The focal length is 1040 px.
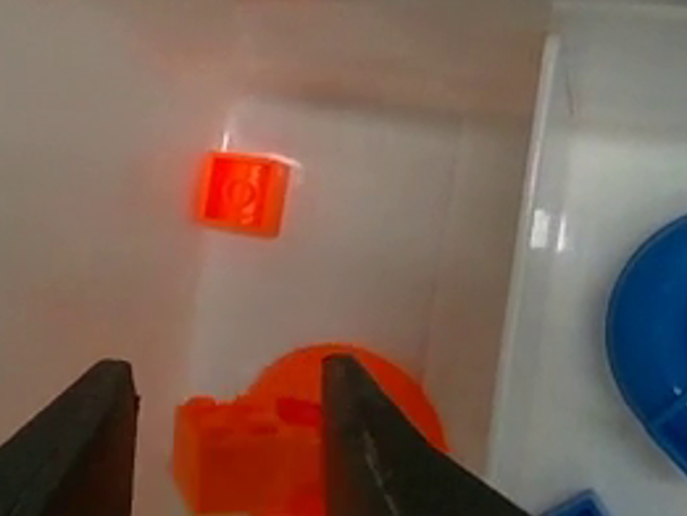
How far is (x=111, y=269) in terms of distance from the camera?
0.196 metres

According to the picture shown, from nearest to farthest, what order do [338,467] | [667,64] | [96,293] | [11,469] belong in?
[11,469] → [338,467] → [667,64] → [96,293]

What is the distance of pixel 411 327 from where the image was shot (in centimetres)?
21.5

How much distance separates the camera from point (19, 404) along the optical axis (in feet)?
0.574

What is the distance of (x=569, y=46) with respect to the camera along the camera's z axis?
0.154 metres

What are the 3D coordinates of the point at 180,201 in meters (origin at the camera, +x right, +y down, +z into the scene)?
(-0.034, -0.012, 0.216)

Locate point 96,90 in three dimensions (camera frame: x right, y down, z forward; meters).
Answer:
(-0.044, -0.029, 0.180)

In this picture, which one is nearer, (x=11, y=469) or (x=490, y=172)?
(x=11, y=469)

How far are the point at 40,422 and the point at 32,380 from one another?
0.067m

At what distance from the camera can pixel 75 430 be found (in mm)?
111

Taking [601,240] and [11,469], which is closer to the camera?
[11,469]

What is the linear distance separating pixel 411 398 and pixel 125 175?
0.072 m

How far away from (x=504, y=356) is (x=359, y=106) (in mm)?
87

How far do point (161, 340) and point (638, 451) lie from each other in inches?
3.82

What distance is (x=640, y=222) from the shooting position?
20.2 cm

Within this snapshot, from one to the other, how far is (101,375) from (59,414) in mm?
18

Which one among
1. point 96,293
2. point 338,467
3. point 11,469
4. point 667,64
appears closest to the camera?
point 11,469

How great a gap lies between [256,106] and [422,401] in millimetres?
72

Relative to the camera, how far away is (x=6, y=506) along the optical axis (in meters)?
0.089

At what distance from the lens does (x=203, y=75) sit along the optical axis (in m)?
0.208

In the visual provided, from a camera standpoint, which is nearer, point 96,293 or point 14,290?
point 14,290

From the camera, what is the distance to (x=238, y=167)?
0.220m

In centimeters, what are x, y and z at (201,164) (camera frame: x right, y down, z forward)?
(-3.1, -2.0, 22.1)
